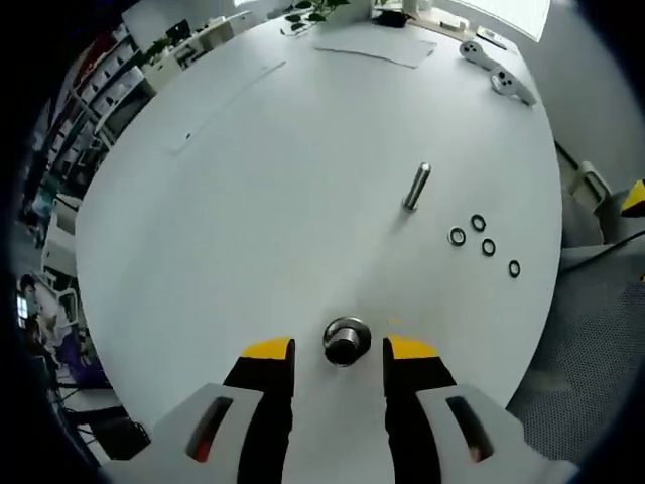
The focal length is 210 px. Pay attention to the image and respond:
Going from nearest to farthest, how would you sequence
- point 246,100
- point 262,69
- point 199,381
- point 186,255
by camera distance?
point 199,381
point 186,255
point 246,100
point 262,69

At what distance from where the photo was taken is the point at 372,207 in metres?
0.20

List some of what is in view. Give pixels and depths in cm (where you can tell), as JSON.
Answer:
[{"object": "paper sheet", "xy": [373, 40]}, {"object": "slim threaded stud", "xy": [416, 187], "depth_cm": 16.0}, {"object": "round white table", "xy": [252, 202], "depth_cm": 21.6}]

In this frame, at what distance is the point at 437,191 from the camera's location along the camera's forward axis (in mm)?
200

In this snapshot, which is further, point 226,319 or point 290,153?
point 290,153

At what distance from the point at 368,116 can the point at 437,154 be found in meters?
0.10

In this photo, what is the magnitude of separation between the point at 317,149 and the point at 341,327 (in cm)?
18.9

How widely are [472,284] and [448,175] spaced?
11.9 cm

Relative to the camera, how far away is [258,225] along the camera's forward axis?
0.21 metres

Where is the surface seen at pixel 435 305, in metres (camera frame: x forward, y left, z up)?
(0.169, -0.088, -0.053)

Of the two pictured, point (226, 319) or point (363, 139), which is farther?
point (363, 139)

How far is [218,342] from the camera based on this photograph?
0.574 feet

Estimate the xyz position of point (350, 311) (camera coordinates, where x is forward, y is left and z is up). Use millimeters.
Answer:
(176, -12, -56)

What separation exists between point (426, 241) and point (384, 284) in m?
0.06

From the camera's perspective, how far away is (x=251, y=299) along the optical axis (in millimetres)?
185

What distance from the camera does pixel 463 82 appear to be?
0.27m

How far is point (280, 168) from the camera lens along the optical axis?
22.5 cm

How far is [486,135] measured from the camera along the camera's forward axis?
0.22 metres
